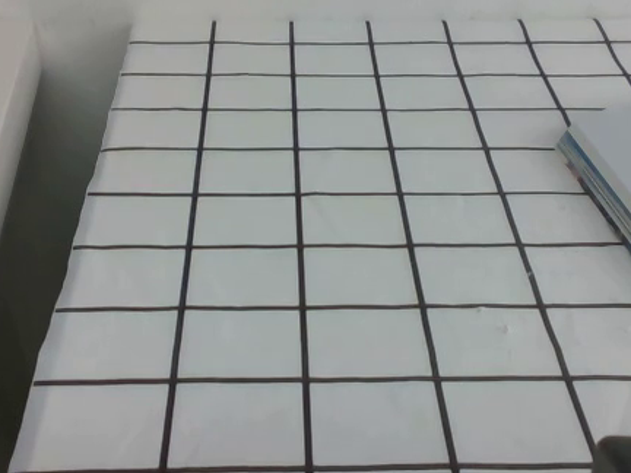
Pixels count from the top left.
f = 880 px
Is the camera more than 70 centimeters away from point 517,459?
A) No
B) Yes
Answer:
A
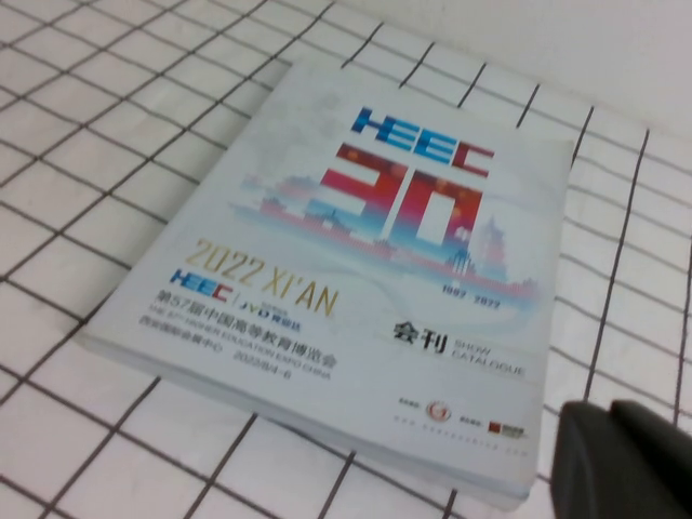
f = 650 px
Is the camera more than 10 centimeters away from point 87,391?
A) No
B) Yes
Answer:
B
